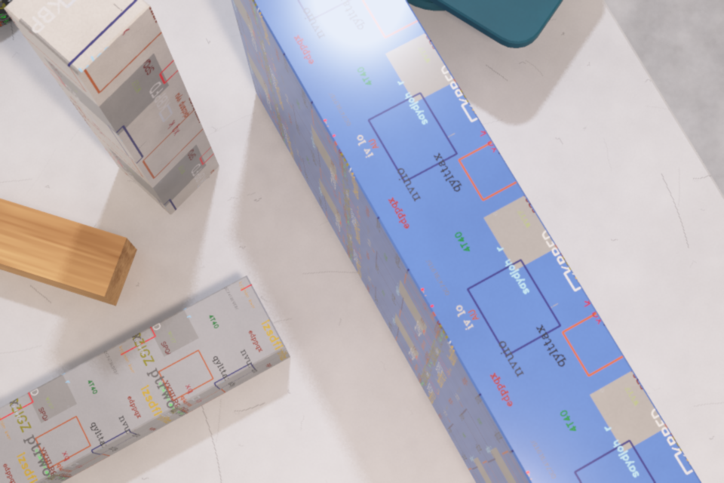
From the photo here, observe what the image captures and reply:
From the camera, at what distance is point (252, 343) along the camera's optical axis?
58.2cm

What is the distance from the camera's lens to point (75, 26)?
17.30 inches

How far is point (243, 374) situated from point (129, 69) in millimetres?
192

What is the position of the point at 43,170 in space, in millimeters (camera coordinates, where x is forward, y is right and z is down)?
(646, -185, -41)

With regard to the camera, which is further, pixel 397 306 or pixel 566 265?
pixel 397 306

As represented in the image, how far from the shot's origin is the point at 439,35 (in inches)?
26.15

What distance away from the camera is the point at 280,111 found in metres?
0.583

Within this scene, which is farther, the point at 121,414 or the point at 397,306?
the point at 121,414

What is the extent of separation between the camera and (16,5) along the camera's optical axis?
17.40 inches

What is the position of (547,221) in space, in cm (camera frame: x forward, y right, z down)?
(63.6, 10.6, -1.1)

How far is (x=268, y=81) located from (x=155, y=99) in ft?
0.243

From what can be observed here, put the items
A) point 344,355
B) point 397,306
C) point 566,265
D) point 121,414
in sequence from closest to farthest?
point 566,265 → point 397,306 → point 121,414 → point 344,355

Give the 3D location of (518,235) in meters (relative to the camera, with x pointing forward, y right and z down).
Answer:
(0.441, 0.062, -0.002)

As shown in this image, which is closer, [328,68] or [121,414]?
[328,68]

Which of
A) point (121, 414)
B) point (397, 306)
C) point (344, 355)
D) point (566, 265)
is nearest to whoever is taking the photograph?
point (566, 265)

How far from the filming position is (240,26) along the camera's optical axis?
55.4 centimetres

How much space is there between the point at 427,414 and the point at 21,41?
0.327 meters

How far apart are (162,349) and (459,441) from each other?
162mm

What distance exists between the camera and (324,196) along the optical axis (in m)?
0.589

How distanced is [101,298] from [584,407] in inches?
11.71

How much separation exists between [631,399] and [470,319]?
6.9 centimetres

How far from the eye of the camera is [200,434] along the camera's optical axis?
0.609 m

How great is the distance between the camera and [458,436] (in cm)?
56.5
